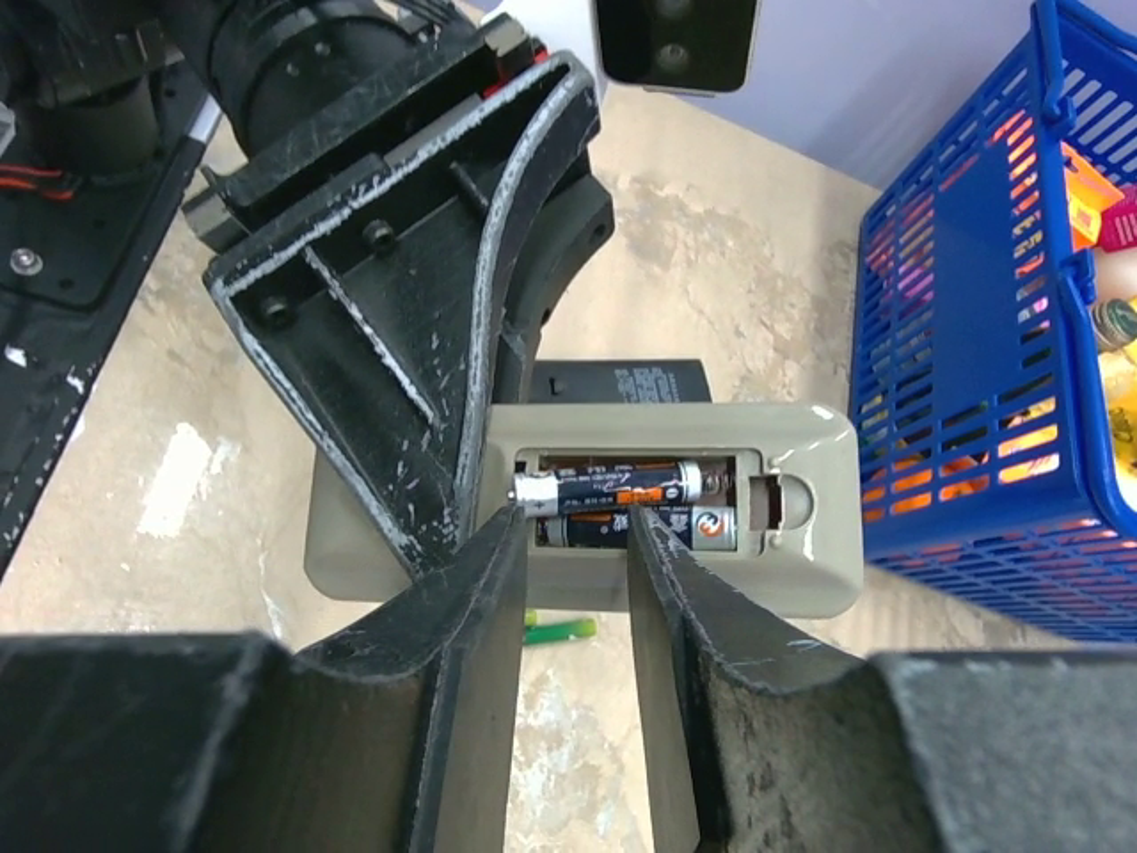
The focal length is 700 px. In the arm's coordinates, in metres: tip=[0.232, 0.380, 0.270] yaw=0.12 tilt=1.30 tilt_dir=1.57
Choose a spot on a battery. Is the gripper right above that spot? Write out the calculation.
Battery: pixel (668, 484)
Where the gripper would land: (564, 529)
Gap right in the picture ≈ 0.018 m
Gap up in the picture ≈ 0.009 m
Picture right, in the arm's axes = (cos(yaw), sin(yaw)) = (cos(0.12), sin(0.12)) = (0.993, 0.120)
Picture up, in the arm's axes = (-sin(yaw), cos(yaw)) = (-0.120, 0.993)
Move = gap right × picture right + gap up × picture up = 0.018 × (0.993, 0.120) + 0.009 × (-0.120, 0.993) = (0.017, 0.011) m
New position = tip + move = (0.232, 0.380) + (0.017, 0.011) = (0.249, 0.391) m
Distance to move = √(0.017² + 0.011²) = 0.02025 m
Lined up (within 0.02 m)? 0.02025 ≥ 0.02, so no
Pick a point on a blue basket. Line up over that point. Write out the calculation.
Blue basket: pixel (992, 502)
Where the gripper would land: (564, 529)
Gap right in the picture ≈ 0.281 m
Gap up in the picture ≈ 0.071 m
Picture right, in the arm's axes = (cos(yaw), sin(yaw)) = (cos(0.12), sin(0.12)) = (0.993, 0.120)
Picture up, in the arm's axes = (-sin(yaw), cos(yaw)) = (-0.120, 0.993)
Move = gap right × picture right + gap up × picture up = 0.281 × (0.993, 0.120) + 0.071 × (-0.120, 0.993) = (0.271, 0.104) m
New position = tip + move = (0.232, 0.380) + (0.271, 0.104) = (0.503, 0.484) m
Distance to move = √(0.271² + 0.104²) = 0.290 m
Lined up before the move (within 0.02 m)? 0.290 ≥ 0.02, so no
